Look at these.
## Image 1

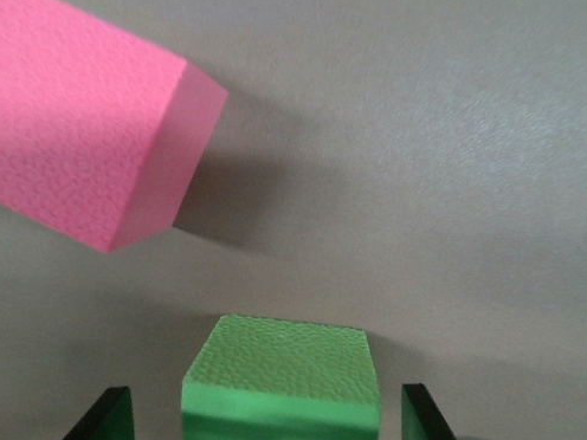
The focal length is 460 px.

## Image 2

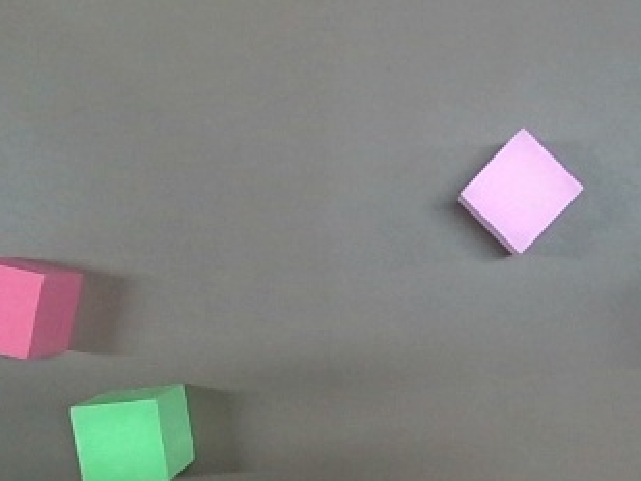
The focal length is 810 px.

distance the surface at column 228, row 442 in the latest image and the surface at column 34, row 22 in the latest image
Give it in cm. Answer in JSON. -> {"result_cm": 34.4}
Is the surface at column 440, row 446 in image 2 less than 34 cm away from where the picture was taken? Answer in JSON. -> {"result": false}
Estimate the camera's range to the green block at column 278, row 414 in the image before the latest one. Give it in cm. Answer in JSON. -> {"result_cm": 13.0}
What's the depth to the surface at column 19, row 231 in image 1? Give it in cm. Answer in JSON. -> {"result_cm": 19.1}
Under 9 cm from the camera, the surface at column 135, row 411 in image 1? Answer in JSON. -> {"result": false}
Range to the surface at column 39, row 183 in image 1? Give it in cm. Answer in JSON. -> {"result_cm": 12.7}
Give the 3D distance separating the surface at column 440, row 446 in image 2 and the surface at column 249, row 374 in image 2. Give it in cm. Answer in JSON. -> {"result_cm": 15.4}
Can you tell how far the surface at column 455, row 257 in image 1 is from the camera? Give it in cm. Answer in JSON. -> {"result_cm": 18.4}
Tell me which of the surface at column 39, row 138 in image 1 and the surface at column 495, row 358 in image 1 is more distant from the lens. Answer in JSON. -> {"result": "surface at column 495, row 358 in image 1"}
